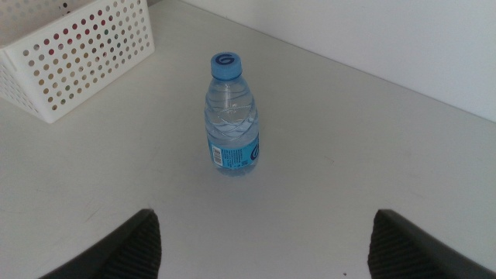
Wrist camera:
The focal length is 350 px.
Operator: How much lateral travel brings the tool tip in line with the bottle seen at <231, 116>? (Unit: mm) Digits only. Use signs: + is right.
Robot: -26
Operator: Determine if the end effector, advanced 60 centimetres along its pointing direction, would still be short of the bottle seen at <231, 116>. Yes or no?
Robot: no
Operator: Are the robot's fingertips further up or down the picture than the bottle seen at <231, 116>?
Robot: down
